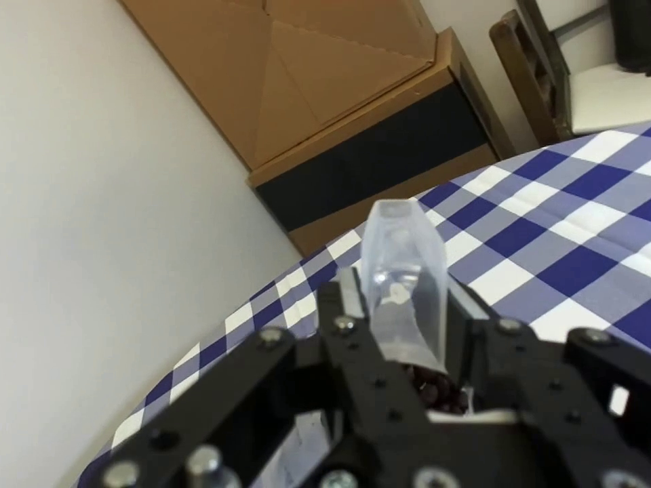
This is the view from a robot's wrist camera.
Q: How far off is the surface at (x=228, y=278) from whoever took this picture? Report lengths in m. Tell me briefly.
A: Along the camera's viewing axis, the surface at (x=228, y=278) is 1.110m out.
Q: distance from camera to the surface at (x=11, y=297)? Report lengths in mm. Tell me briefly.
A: The camera is separated from the surface at (x=11, y=297) by 668mm.
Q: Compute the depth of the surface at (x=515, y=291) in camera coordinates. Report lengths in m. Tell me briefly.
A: The camera sees the surface at (x=515, y=291) at a depth of 0.410m.
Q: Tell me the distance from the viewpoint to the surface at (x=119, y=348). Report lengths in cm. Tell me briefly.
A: The range from the camera to the surface at (x=119, y=348) is 78.7cm.
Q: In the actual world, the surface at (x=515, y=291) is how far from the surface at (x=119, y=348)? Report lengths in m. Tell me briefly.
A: A string stretched from the surface at (x=515, y=291) to the surface at (x=119, y=348) would measure 0.629m.
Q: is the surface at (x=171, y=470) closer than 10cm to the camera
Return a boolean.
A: true
